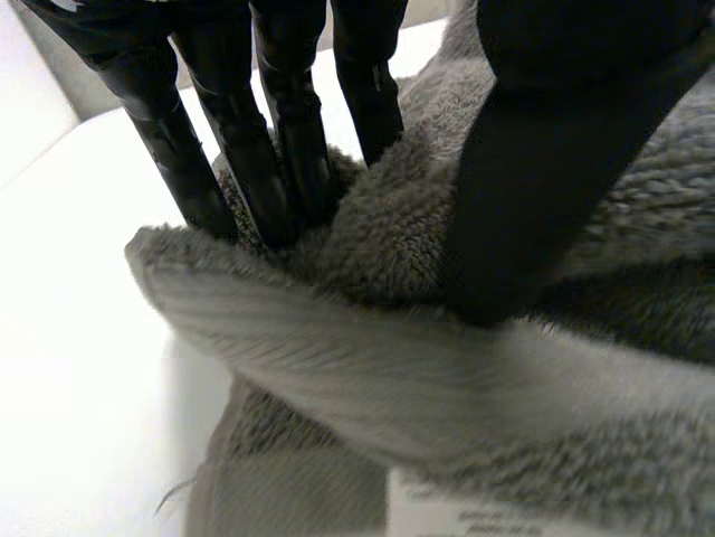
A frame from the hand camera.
Check which of the surface at <80, 69> and the surface at <29, 196> is farther from the camera.
Answer: the surface at <80, 69>
Need depth of the surface at <410, 62> from the camera. I need it in millimetres. Roughly is fine. Spell it out.
Answer: five hundred one millimetres
At what distance from the camera does the surface at <143, 184> appear? I need it in millimetres. Roughly is fine. Spell it out.
Answer: three hundred sixty-three millimetres
whats closer to the camera the surface at <114, 152> or the surface at <426, 19>
Answer: the surface at <114, 152>
Depth estimate for the surface at <79, 134>, please. I need it in millimetres. Roughly is fine. Spell it out.
Answer: five hundred thirty-nine millimetres
What distance is there between the surface at <114, 152> and the surface at <29, 196>? I need it in millimetres. Roughly is fine. Spell it out.
Answer: ninety-two millimetres
